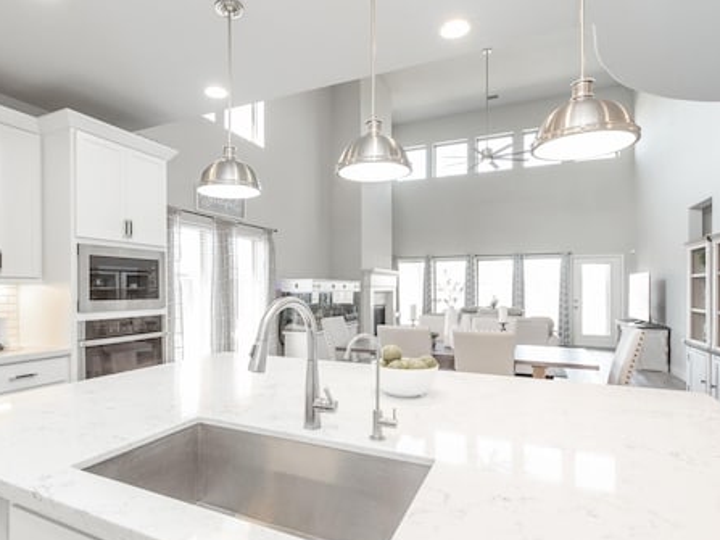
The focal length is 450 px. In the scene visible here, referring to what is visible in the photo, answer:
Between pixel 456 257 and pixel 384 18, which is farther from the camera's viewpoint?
pixel 456 257

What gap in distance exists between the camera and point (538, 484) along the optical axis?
940mm

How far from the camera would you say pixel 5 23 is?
222 centimetres

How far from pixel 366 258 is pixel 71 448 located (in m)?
6.89

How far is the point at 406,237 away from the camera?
33.4 ft

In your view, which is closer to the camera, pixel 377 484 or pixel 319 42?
pixel 377 484

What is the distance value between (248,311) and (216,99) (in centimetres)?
300

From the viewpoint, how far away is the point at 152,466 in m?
1.18

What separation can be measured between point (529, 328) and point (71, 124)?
472 cm

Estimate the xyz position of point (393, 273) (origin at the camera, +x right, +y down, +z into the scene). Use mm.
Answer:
(616, 81, 8701)

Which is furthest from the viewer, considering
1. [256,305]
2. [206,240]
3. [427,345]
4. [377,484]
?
[256,305]

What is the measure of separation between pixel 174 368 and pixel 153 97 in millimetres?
2117

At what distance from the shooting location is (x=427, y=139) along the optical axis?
32.9ft

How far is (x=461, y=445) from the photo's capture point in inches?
45.0

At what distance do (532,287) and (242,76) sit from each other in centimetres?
788

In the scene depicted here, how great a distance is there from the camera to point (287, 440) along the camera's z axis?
121 centimetres

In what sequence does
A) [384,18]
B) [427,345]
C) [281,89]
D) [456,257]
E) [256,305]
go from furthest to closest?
[456,257]
[256,305]
[427,345]
[281,89]
[384,18]

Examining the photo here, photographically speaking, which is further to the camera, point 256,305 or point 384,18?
point 256,305

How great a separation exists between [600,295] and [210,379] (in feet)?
29.3

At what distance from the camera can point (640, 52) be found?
2.38m

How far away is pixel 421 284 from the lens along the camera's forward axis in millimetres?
9970

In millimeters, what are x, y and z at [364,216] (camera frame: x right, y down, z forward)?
(51, -911, 7876)

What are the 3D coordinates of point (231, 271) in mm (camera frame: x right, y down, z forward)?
(-1500, 26, 5043)
